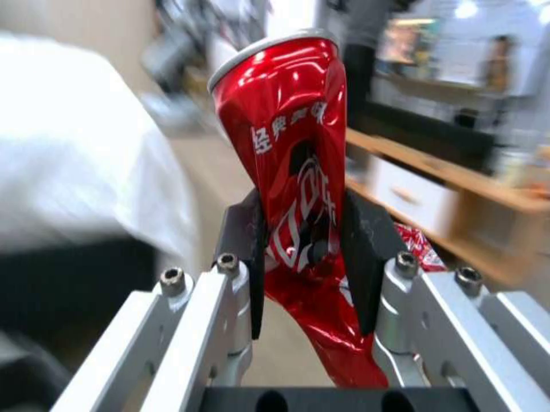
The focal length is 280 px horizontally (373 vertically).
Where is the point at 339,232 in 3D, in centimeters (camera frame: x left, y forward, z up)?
(-2.7, 11.9, -0.8)

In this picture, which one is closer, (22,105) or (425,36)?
(22,105)

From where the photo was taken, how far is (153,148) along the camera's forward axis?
2.078 ft

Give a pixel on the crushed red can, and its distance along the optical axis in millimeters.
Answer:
(298, 189), 112 millimeters

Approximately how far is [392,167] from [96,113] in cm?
144.0

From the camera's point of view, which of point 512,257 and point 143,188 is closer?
point 143,188

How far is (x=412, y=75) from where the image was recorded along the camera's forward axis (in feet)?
9.001

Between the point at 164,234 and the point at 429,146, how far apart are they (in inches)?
61.50

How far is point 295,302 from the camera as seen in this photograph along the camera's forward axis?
0.406 feet

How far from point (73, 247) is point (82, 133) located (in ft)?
0.588

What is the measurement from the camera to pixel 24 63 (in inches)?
23.80

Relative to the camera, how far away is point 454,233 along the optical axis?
1341 mm

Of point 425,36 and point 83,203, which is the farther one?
point 425,36

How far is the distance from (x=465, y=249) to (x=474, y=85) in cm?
154.7

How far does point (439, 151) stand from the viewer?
158.2 cm

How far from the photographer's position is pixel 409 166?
4.911 ft

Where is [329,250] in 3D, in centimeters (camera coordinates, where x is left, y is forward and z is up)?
(-2.3, 12.2, -1.5)

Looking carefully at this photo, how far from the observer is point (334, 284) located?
12.3cm
